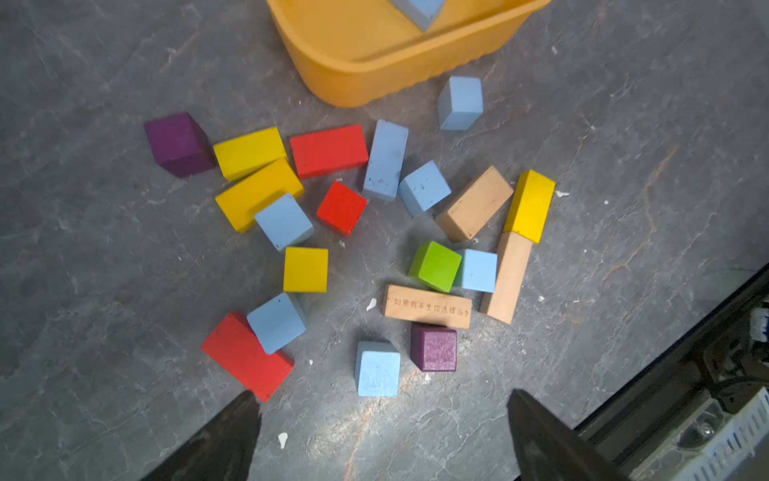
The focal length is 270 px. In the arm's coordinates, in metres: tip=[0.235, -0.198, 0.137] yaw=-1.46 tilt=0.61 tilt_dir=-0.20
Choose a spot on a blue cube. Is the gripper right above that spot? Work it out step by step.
Blue cube: pixel (378, 371)
Spot straight below the gripper: (349, 323)
Gap right in the picture ≈ 0.019 m
Gap up in the picture ≈ -0.027 m
Picture right, in the arm's axes = (cos(yaw), sin(yaw)) = (cos(-1.46), sin(-1.46)) = (0.111, -0.994)
Picture up, in the arm's axes = (-sin(yaw), cos(yaw)) = (0.994, 0.111)
Move = gap right × picture right + gap up × picture up = 0.019 × (0.111, -0.994) + (-0.027) × (0.994, 0.111) = (-0.025, -0.022) m
New position = tip + move = (0.235, -0.198) + (-0.025, -0.022) = (0.210, -0.220) m
Distance to move = √((-0.025)² + (-0.022)²) = 0.033 m
Lined up (within 0.02 m)? 0.033 ≥ 0.02, so no
